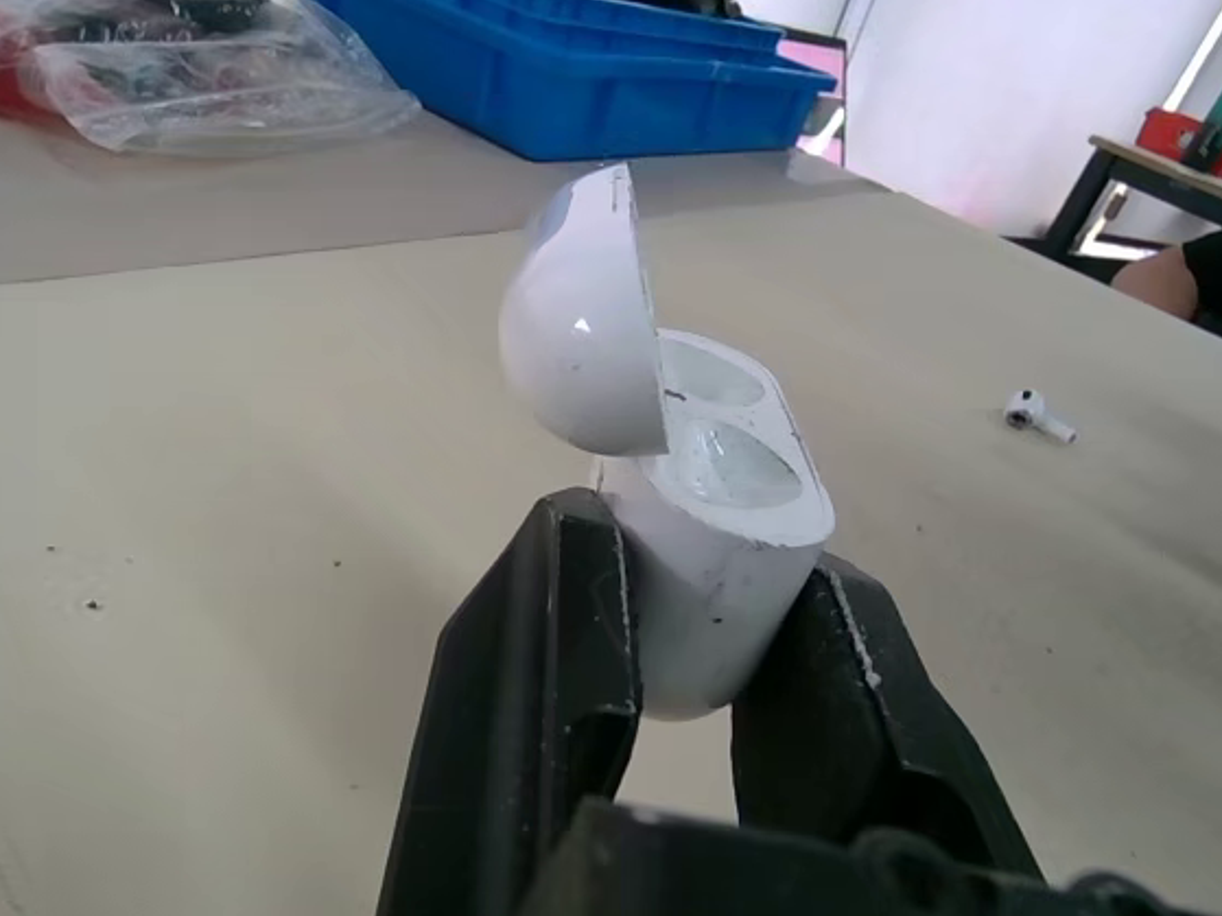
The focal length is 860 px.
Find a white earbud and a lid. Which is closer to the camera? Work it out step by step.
White earbud: at (1028, 412), depth ≈ 35.3 cm
Lid: at (582, 357), depth ≈ 6.3 cm
Compare the depths: 6.3 < 35.3
Closer to the camera: lid
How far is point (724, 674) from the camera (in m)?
0.079
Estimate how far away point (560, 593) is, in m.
0.068
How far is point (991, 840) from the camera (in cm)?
6.1
